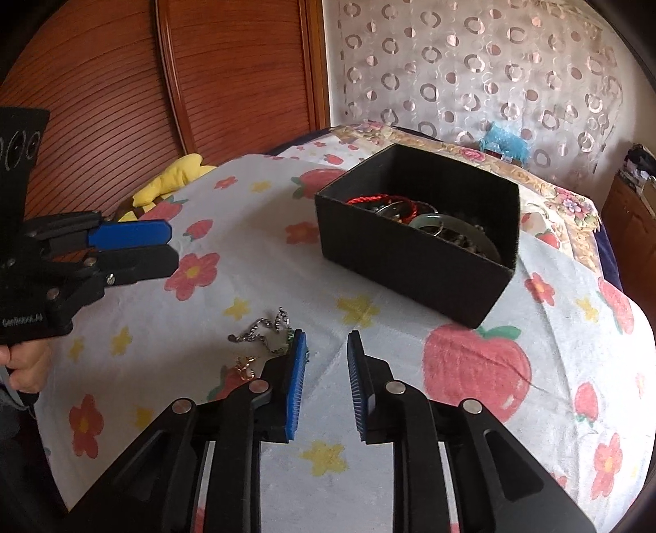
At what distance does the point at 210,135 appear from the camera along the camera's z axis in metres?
0.735

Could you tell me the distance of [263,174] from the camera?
313mm

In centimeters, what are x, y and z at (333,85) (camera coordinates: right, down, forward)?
(6.1, -166.0, 173.3)

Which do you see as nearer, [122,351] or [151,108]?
[122,351]

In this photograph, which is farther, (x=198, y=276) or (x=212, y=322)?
(x=198, y=276)

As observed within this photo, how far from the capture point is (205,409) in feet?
0.229

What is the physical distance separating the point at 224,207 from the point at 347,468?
10.72 inches

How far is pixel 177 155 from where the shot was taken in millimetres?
693

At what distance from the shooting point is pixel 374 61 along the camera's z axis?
141.3cm

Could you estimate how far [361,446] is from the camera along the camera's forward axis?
0.344 feet

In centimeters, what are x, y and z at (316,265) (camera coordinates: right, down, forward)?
(-0.8, -0.8, 19.1)

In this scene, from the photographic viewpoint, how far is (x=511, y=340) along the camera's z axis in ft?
0.434

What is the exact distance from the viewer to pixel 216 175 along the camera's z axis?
0.336 m

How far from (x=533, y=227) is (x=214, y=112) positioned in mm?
1085

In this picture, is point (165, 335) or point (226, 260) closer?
point (165, 335)

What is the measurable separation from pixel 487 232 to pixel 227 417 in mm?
215

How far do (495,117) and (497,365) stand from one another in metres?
1.970

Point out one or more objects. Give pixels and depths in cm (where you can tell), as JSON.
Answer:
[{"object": "pale green bangle", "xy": [435, 222]}, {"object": "black open box", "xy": [414, 242], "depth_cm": 13.0}, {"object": "wooden headboard", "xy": [230, 82], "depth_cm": 67.7}]
